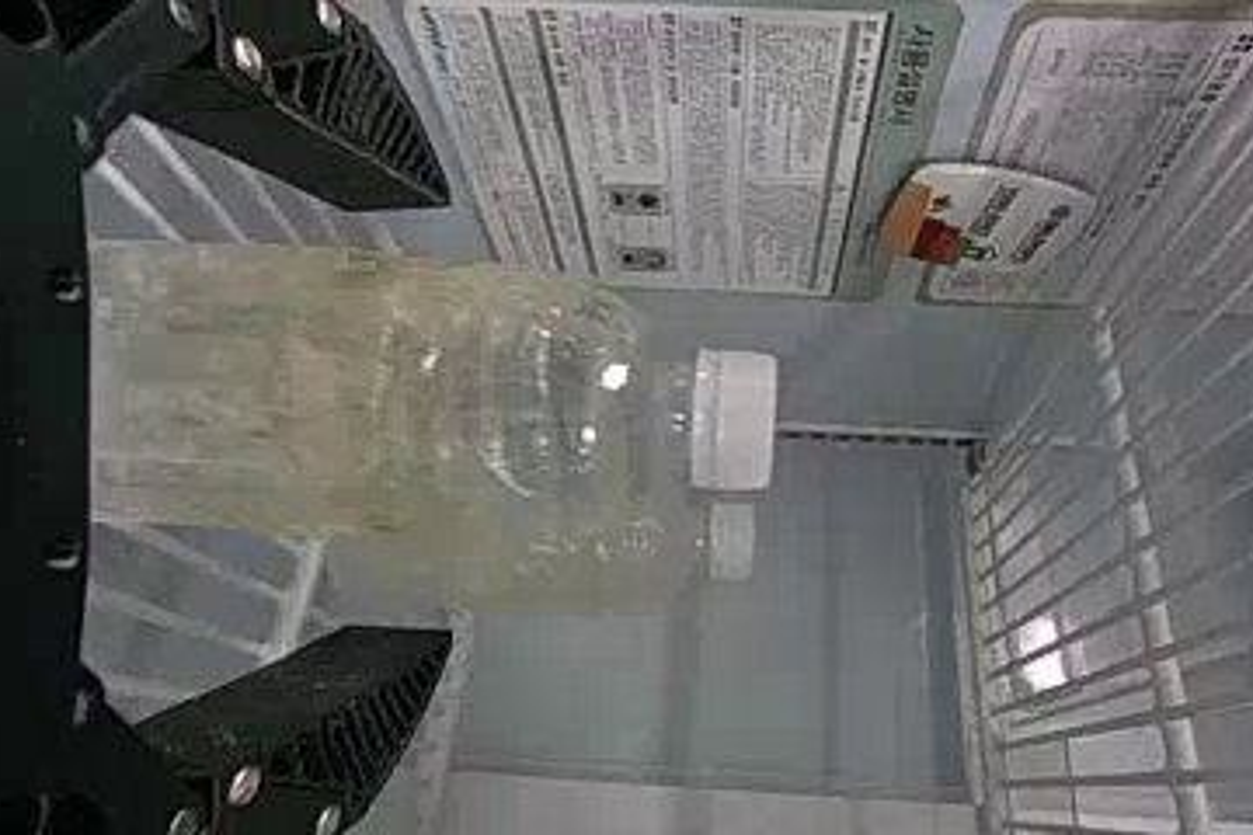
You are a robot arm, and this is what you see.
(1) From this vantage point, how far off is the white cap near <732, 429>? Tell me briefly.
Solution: 6.2 inches or so.
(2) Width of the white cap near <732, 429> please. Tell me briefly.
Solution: Roughly 0.7 inches.
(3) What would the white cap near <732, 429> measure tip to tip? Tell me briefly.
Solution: I make the white cap near <732, 429> about 1.1 inches.
